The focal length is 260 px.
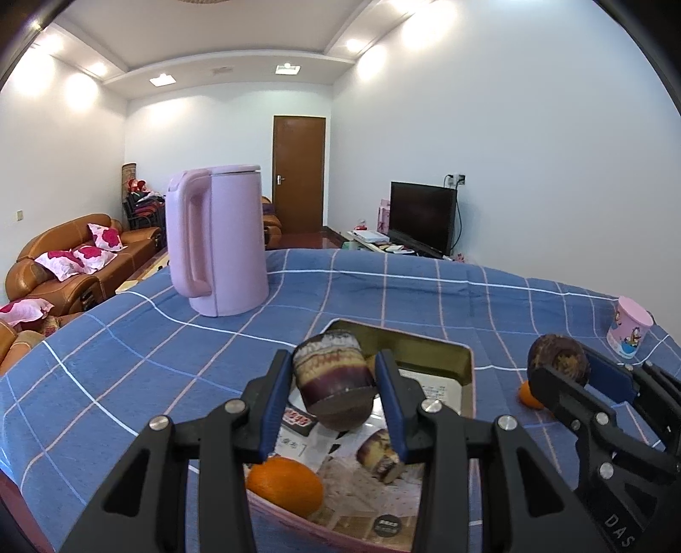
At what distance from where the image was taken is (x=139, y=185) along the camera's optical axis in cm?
293.1

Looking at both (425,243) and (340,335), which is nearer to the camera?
(340,335)

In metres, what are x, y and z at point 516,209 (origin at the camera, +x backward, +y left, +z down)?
(-1.123, -1.012, -0.446)

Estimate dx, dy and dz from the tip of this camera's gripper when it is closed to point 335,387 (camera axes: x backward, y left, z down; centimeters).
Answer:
(3.3, -0.1, 0.3)

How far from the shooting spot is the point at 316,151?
3.96 meters

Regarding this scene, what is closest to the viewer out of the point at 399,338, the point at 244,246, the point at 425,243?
the point at 399,338

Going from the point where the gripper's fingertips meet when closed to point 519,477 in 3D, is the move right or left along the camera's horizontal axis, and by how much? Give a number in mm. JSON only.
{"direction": "right", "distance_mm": 48}

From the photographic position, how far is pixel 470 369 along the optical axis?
0.658ft

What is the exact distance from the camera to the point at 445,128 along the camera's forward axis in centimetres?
150.8

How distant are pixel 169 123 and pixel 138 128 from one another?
60.6 cm

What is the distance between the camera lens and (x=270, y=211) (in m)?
3.45

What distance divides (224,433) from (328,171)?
4.58 metres

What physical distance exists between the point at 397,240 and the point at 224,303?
6.293 ft

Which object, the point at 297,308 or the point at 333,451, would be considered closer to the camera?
the point at 333,451

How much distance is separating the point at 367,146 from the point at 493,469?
10.577 feet

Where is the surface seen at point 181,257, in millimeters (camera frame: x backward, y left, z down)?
(-267, 177, -39)

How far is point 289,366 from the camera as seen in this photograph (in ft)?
0.36

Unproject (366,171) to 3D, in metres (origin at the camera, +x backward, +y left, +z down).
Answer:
(-2.841, -0.392, -1.412)

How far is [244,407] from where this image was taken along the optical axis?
7.6cm

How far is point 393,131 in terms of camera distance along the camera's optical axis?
2.16 m

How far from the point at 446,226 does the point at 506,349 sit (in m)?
1.42

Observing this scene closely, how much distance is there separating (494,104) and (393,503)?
181.9 cm

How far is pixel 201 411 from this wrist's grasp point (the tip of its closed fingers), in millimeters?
150

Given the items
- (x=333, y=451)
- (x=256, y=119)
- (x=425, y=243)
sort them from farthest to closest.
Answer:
1. (x=256, y=119)
2. (x=425, y=243)
3. (x=333, y=451)

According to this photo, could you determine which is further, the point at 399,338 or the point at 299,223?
the point at 299,223

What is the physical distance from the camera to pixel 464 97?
1.24 metres

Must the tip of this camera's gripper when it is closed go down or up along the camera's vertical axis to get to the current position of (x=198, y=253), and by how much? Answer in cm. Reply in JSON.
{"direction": "up", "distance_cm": 8.5}
